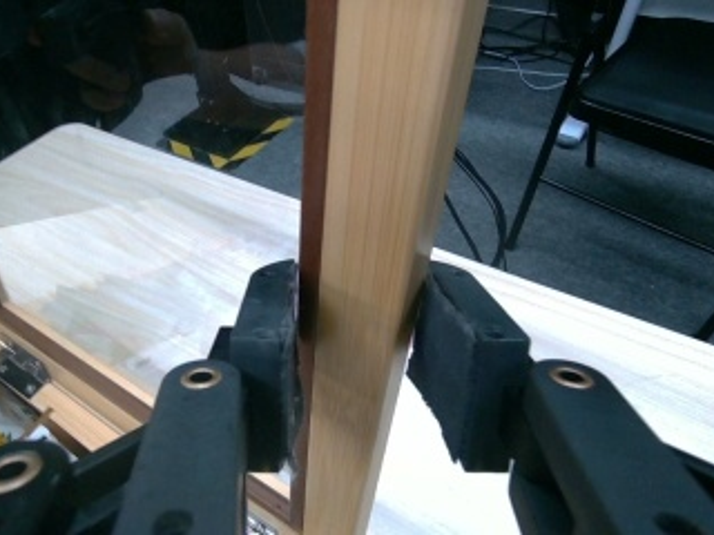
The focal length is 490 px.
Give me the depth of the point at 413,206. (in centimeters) Looking through the camera, the point at 413,206 is about 7.2 cm away.
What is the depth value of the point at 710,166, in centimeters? Along the camera's viewing axis, the point at 710,166 is 86.1 cm out.
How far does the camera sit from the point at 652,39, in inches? In camera coordinates, the point at 652,39 has a depth of 40.5 in.
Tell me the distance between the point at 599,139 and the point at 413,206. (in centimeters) A straight line from the point at 599,139 to the point at 413,206 would be 166.6 cm long.
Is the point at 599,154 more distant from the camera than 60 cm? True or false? True.
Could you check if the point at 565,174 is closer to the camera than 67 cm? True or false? False.
